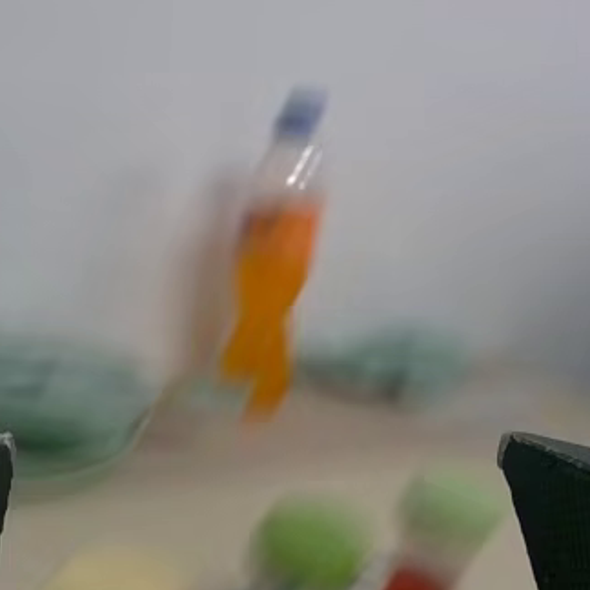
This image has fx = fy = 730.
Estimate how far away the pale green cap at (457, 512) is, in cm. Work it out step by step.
Actual span ≈ 3.3 cm
Endpoints: (410, 487), (493, 532)
Span in the image = √((493 − 410)² + (532 − 487)²) = 94 px
Depth = focal length × actual span ÷ span in the image = 730 × 3.3 ÷ 94 = 25.6 cm
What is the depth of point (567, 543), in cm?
8.6
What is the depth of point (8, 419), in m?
0.468
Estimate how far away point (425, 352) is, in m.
0.743
